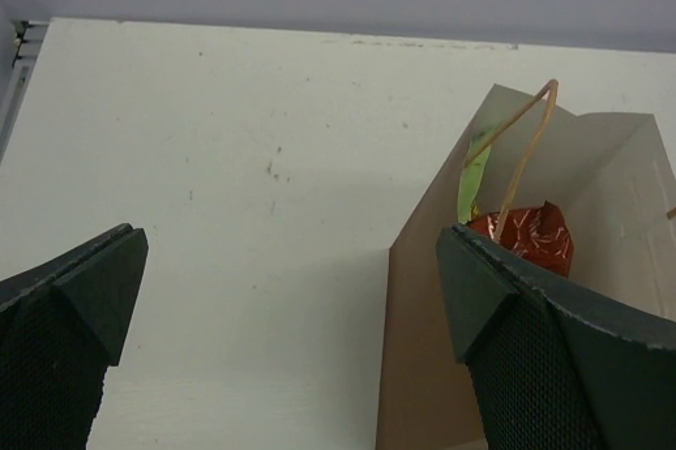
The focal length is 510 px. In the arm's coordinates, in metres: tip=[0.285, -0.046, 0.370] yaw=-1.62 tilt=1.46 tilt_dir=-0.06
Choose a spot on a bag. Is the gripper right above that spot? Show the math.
Bag: at (430, 381)
Where the gripper would land: (262, 441)
Gap right in the picture ~ 0.102 m
Gap up in the picture ~ 0.013 m
Picture right, in the arm's axes = (cos(yaw), sin(yaw)) = (cos(-1.62), sin(-1.62)) = (-0.049, -0.999)
Picture up, in the arm's axes = (-sin(yaw), cos(yaw)) = (0.999, -0.049)
Move = gap right * picture right + gap up * picture up = 0.102 * (-0.049, -0.999) + 0.013 * (0.999, -0.049) = (0.008, -0.103) m
Goal = tip + move = (0.285, -0.046) + (0.008, -0.103) = (0.293, -0.149) m
Distance to move = sqrt(0.008**2 + (-0.103)**2) = 0.103 m
Lined up (within 0.02 m)? 0.103 >= 0.02, so no
